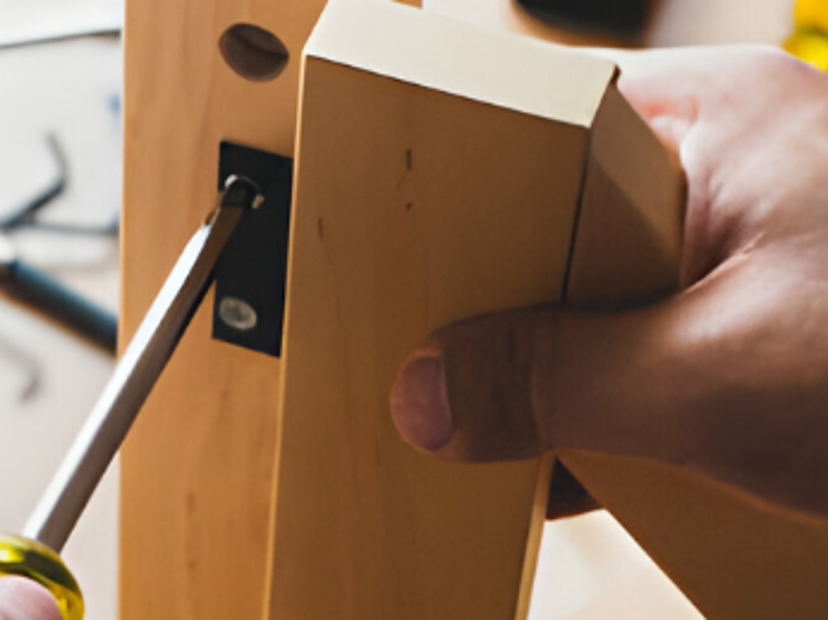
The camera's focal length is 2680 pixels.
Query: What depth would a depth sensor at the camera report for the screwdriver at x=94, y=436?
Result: Approximately 49.9 cm.
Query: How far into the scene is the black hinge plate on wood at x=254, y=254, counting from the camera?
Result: Approximately 54.3 cm.
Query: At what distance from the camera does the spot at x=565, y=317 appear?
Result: Approximately 47.4 cm.
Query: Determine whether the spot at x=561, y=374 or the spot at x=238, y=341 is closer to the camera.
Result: The spot at x=561, y=374.
